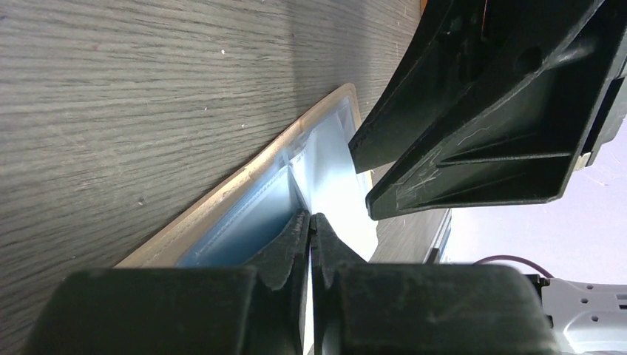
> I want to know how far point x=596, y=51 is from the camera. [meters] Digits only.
0.101
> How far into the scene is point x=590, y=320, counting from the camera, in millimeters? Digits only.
311
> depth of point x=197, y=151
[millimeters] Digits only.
100
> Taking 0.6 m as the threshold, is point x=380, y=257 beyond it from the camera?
No.
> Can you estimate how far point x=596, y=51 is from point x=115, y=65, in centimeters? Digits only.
14.1
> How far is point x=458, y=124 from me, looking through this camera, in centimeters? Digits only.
11.6
